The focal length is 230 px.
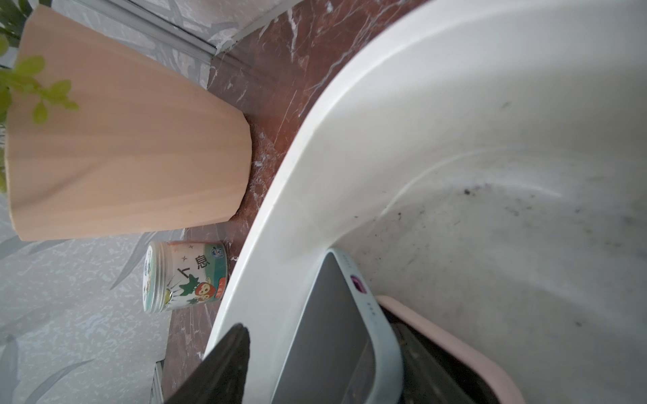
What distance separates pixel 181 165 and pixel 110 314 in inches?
20.08

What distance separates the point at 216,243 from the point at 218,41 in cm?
37.8

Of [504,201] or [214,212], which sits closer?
[504,201]

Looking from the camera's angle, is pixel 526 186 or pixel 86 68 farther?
pixel 86 68

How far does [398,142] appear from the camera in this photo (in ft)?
0.310

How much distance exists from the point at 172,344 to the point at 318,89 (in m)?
0.579

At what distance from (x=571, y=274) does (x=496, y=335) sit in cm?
3.7

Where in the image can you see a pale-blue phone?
(336, 332)

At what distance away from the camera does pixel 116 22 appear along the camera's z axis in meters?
0.401

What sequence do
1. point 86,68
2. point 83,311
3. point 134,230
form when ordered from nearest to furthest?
1. point 86,68
2. point 134,230
3. point 83,311

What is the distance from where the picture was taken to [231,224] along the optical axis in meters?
0.322

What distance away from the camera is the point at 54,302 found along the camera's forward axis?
44.5 centimetres

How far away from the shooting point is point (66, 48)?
16.0 centimetres

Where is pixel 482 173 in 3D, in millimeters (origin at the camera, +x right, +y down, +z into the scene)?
(77, -13, 105)

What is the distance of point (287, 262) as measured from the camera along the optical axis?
0.125 m

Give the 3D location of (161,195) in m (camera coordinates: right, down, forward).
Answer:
(-0.149, -0.007, 0.221)

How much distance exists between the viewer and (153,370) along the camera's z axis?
0.595 m

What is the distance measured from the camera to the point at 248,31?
33.7cm
